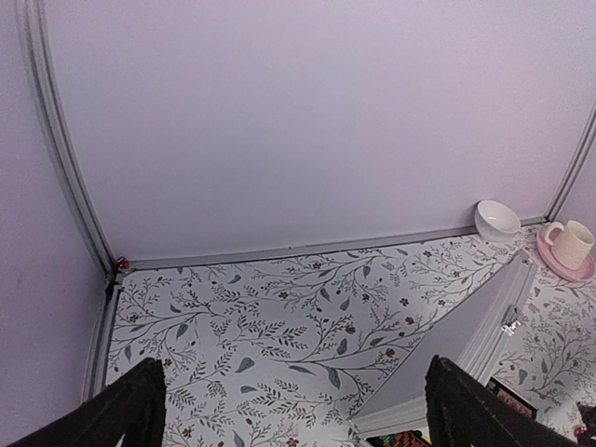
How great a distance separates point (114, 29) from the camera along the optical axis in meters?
0.326

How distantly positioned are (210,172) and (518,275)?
0.453 meters

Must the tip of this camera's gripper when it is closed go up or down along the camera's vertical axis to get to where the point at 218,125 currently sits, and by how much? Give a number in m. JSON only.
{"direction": "up", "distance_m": 0.193}

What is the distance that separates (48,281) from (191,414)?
0.927 feet

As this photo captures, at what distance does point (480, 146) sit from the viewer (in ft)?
1.862

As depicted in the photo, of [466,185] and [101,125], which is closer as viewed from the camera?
[101,125]

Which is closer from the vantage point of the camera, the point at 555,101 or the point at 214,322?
the point at 214,322

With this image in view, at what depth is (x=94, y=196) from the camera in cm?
48.0

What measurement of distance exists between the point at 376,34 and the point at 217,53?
0.755 feet

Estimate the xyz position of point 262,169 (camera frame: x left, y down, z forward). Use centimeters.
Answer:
(5.4, -8.1, 51.8)

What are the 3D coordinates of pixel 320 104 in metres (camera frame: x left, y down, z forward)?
(-0.039, -0.175, 0.462)

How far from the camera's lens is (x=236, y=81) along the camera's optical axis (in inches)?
16.34

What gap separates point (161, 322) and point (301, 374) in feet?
0.786

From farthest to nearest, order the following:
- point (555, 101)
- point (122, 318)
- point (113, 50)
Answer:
1. point (555, 101)
2. point (122, 318)
3. point (113, 50)

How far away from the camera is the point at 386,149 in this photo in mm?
534

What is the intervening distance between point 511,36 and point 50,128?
786mm

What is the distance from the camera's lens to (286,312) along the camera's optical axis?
0.506m

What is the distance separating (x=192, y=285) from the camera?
53.7cm

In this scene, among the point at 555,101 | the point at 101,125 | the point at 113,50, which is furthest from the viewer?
the point at 555,101

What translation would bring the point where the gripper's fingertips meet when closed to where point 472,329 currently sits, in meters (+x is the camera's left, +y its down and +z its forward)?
(-0.149, 0.041, 0.134)

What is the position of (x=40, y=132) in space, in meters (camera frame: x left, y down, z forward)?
(0.375, -0.128, 0.352)

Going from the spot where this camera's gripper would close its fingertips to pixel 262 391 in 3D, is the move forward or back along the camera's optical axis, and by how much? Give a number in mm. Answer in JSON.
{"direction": "forward", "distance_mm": 303}

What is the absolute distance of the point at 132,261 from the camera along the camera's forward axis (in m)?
0.580

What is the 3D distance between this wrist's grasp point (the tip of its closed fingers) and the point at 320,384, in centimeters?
36.6

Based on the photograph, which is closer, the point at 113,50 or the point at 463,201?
the point at 113,50

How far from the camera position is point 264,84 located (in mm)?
427

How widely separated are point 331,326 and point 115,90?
1.601 ft
